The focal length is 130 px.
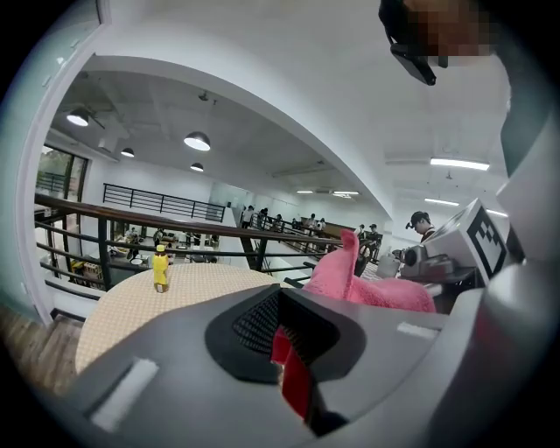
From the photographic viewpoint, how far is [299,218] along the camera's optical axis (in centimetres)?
898.9

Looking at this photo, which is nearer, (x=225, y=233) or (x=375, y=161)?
(x=225, y=233)

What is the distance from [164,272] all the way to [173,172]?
25.427 ft

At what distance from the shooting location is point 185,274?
2.256ft

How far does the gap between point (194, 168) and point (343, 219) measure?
835.6 centimetres

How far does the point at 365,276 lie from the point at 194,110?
615.0 centimetres

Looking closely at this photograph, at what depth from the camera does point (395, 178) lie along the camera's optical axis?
4.477 meters

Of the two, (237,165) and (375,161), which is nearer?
(375,161)

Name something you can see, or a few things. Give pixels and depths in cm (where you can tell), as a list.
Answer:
- yellow bottle (161, 268): 47.1 cm
- railing (131, 216)
- cloth (385, 295)

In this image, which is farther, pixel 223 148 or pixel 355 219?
pixel 355 219

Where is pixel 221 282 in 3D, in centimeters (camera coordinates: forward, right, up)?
(73.3, -36.2, -37.9)

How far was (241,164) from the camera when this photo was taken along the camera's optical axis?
23.214ft

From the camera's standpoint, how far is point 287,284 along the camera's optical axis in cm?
87.9

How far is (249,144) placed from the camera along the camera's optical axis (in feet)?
17.353

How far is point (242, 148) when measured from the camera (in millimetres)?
5666

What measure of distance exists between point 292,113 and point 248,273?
1.775 metres

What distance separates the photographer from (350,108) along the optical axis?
6.971ft

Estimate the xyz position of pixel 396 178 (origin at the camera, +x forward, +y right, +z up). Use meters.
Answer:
(4.399, 4.983, 1.845)
